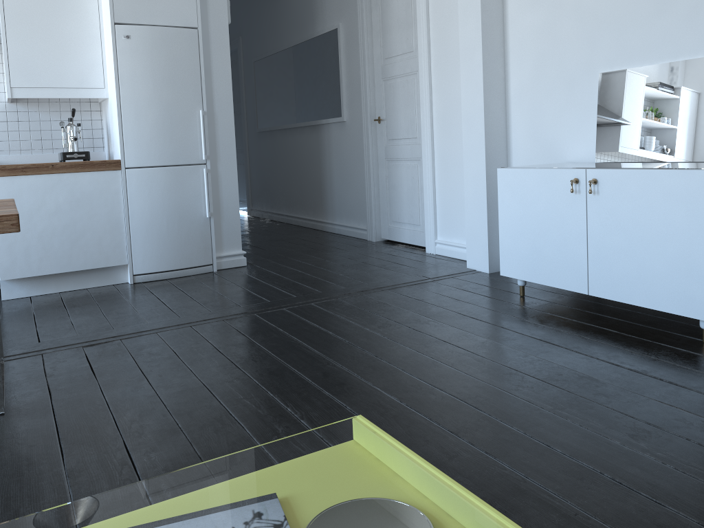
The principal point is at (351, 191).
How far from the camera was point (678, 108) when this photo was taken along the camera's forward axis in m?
3.02

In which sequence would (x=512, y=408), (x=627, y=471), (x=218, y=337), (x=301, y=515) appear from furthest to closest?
(x=301, y=515)
(x=218, y=337)
(x=512, y=408)
(x=627, y=471)

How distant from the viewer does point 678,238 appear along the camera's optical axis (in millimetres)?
2516

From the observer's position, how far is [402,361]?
8.16 feet

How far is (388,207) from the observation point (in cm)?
554

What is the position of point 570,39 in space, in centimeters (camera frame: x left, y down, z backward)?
(-129, -90, -359)

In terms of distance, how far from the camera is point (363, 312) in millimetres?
3255

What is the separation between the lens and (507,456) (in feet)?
5.57

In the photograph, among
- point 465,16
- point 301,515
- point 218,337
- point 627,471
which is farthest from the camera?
point 301,515

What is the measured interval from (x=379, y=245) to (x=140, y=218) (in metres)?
2.11

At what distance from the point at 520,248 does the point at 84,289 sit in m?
2.92

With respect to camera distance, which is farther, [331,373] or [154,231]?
[154,231]

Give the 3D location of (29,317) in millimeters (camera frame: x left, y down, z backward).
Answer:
(1857, 722, -3482)

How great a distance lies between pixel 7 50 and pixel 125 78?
1021 millimetres

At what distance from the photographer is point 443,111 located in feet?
15.3

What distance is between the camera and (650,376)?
2.22 meters

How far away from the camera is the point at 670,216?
254cm

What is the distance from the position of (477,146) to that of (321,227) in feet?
9.39

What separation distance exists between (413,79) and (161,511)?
6581 millimetres

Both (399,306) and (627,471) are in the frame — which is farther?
(399,306)

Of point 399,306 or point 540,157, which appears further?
point 540,157

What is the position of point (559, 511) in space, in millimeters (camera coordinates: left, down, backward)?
(-493, 760, -1440)

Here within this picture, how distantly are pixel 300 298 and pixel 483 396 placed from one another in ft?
5.49
